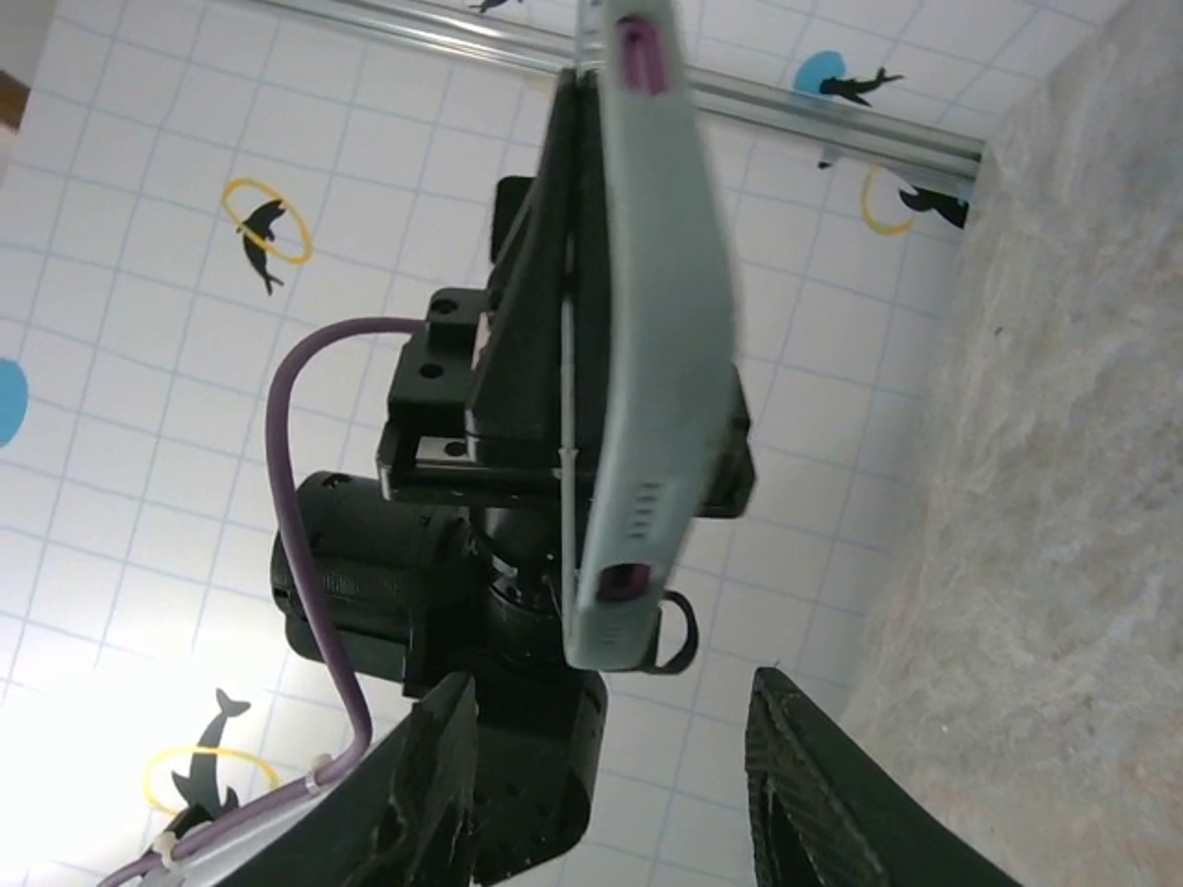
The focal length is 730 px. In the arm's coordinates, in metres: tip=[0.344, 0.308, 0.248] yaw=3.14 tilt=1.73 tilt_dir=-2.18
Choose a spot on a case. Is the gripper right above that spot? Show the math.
Case: pixel (647, 333)
Going straight down, the gripper lands: right of the picture
Offset right in the picture ≈ 0.037 m (measured parallel to the ground, though from here the point appears left of the landing spot)
Offset up in the picture ≈ -0.041 m
Picture right, in the arm's axes = (cos(yaw), sin(yaw)) = (cos(3.14), sin(3.14)) = (-1.000, 0.002)
Picture up, in the arm's axes = (-sin(yaw), cos(yaw)) = (-0.002, -1.000)
Move = offset right × picture right + offset up × picture up = 0.037 × (-1.000, 0.002) + (-0.041) × (-0.002, -1.000) = (-0.037, 0.041) m
New position = tip + move = (0.344, 0.308) + (-0.037, 0.041) = (0.307, 0.349) m
Length of the move = √((-0.037)² + 0.041²) = 0.055 m
Lined up (within 0.02 m)? 0.055 ≥ 0.02, so no
